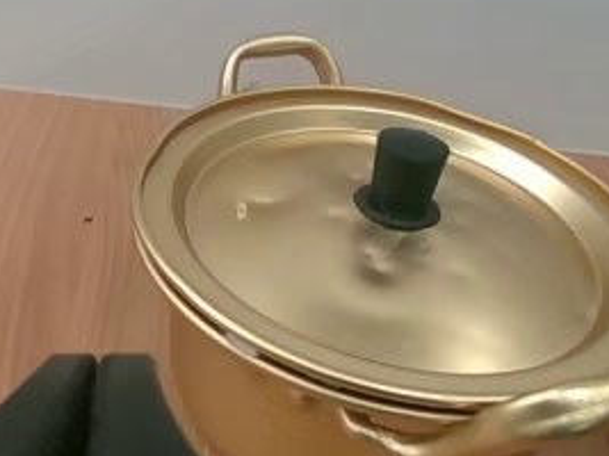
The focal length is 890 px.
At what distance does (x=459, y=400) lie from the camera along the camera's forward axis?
0.739ft

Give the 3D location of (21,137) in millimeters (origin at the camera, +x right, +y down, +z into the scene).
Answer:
(-144, -46, 436)

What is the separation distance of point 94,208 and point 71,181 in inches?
0.97

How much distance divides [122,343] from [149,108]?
0.190 meters

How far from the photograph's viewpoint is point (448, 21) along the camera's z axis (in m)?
0.470

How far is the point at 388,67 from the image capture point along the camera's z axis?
1.587 ft

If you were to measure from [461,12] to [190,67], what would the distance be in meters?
0.145

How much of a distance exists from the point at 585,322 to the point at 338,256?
73mm

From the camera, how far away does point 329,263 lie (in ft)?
0.873

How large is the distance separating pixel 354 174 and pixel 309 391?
0.096m

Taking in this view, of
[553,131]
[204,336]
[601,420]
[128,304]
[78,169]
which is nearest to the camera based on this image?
[601,420]

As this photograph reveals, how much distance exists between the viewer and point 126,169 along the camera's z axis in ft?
1.404

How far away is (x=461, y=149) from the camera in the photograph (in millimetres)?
346

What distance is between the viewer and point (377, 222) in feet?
0.917

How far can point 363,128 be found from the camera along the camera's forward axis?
345 mm

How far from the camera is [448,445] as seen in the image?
0.226 m

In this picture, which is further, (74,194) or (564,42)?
(564,42)

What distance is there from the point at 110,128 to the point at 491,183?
216 mm

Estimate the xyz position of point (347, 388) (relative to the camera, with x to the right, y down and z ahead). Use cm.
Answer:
(1.0, 4.0, 22.8)

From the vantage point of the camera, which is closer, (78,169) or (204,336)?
(204,336)

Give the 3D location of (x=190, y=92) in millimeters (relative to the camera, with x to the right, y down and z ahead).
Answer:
(-63, -75, 484)

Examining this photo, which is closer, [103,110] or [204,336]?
[204,336]

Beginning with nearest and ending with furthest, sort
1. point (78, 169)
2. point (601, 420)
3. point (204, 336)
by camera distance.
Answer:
1. point (601, 420)
2. point (204, 336)
3. point (78, 169)
